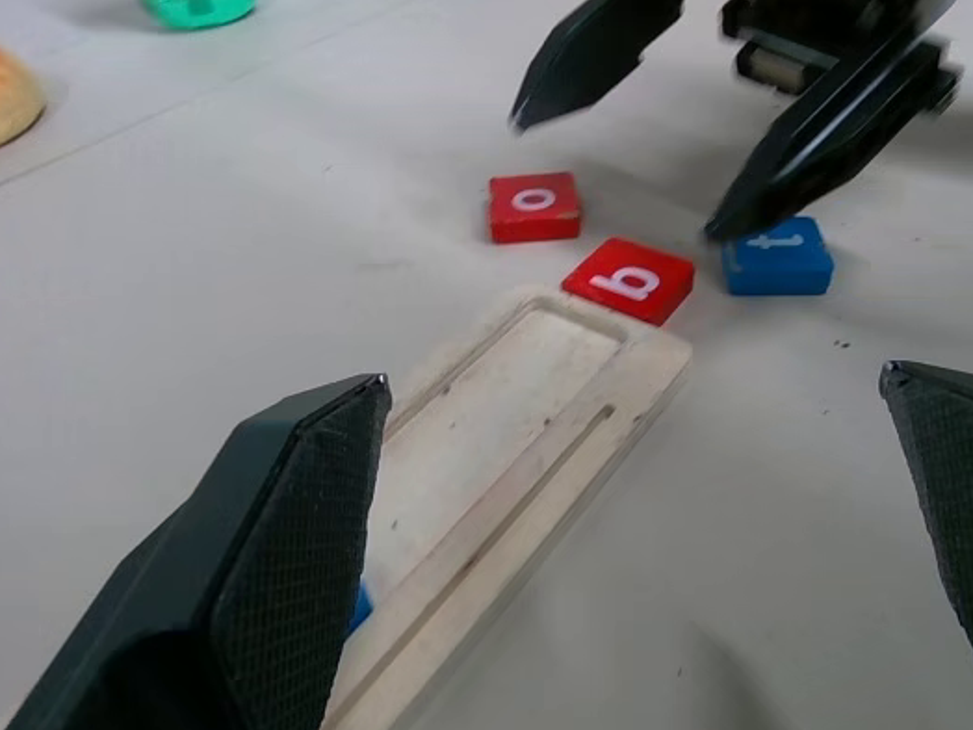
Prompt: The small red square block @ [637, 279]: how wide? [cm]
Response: 3.3 centimeters

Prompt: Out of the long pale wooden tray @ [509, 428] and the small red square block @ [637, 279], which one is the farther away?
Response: the small red square block

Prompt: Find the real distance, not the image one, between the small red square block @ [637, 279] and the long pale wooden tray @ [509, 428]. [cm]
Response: 6.7 centimeters

